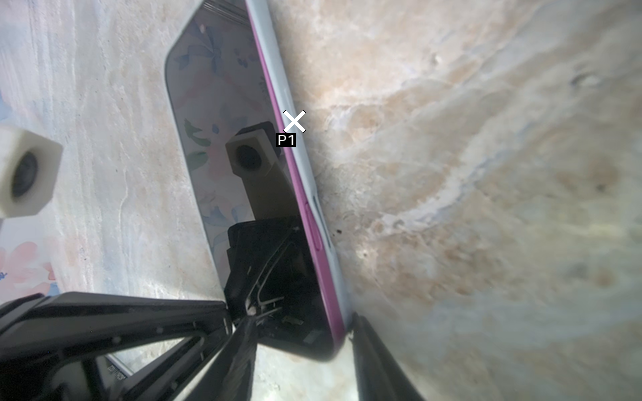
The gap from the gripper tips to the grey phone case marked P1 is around 8.1 cm.
